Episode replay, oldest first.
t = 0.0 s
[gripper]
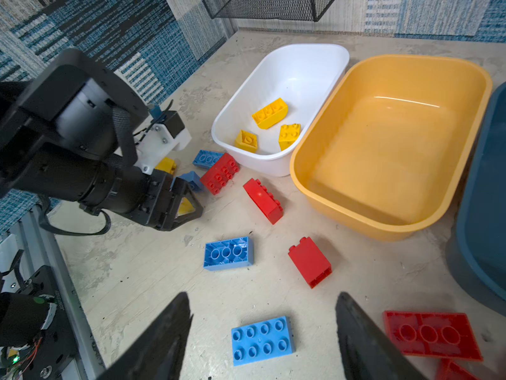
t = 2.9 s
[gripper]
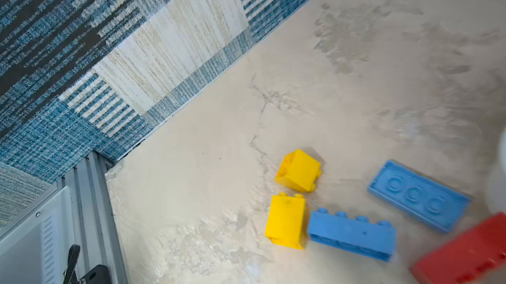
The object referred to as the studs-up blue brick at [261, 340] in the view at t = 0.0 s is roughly 7 cm long.
